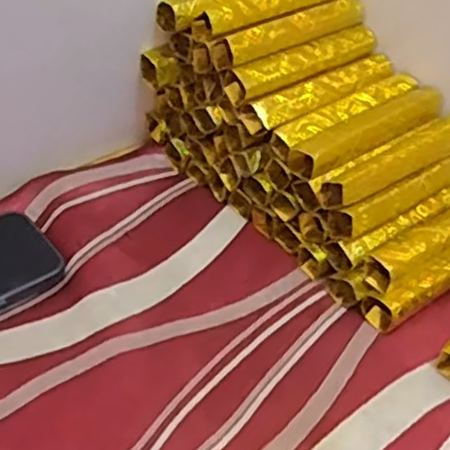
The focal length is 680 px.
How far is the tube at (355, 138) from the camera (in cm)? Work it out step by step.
Edges: (289, 169), (439, 94)
True span ~ 11.7 cm
Span in the image = sqrt((439 - 289)**2 + (169 - 94)**2) = 168 px
Depth = focal length * true span / span in the image = 680 * 11.7 / 168 = 47.4 cm
